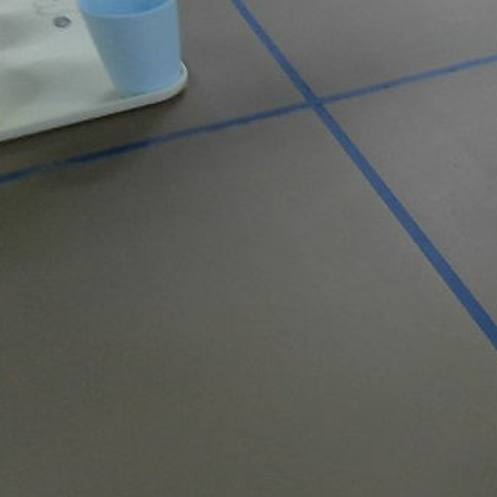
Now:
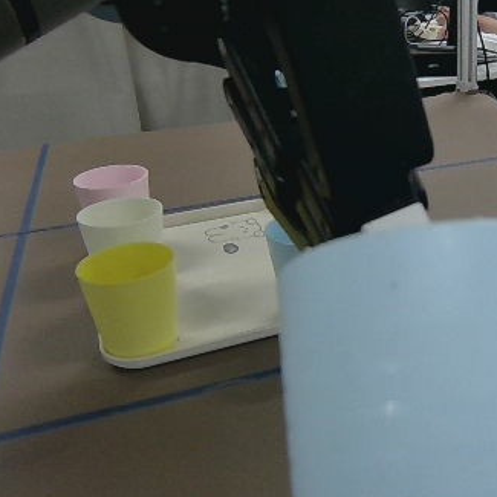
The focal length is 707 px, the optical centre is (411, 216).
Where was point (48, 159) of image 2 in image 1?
out of view
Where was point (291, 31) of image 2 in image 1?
out of view
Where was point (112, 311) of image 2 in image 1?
out of view
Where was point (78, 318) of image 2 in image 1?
out of view
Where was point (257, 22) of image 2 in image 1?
out of view
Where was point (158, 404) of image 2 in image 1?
out of view
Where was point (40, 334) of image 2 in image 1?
out of view
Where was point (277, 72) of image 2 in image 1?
out of view
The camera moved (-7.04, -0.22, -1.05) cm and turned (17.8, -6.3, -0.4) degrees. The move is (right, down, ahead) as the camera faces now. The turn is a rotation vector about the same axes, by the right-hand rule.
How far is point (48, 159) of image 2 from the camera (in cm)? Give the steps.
Same point in image 1: out of view, so can't triangulate
Estimated depth ≈ 112.2 cm
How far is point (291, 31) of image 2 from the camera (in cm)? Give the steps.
Same point in image 1: out of view, so can't triangulate
Estimated depth ≈ 18.7 cm
